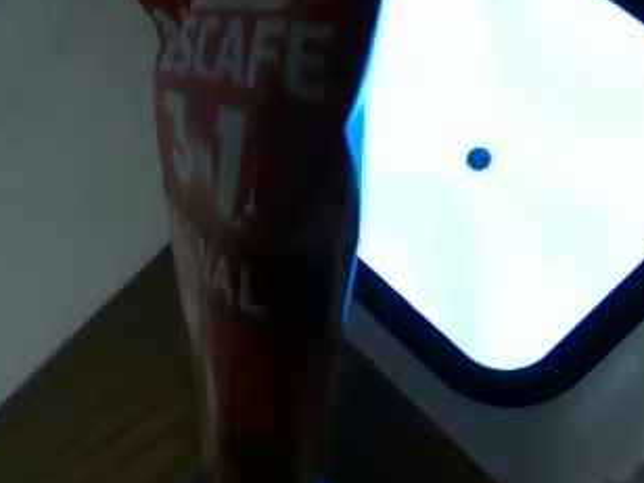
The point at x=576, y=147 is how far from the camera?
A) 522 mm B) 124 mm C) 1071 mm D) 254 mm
B
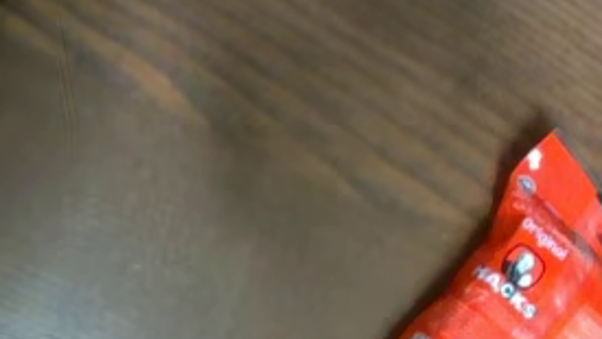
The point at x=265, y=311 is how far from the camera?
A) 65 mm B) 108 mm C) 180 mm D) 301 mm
D
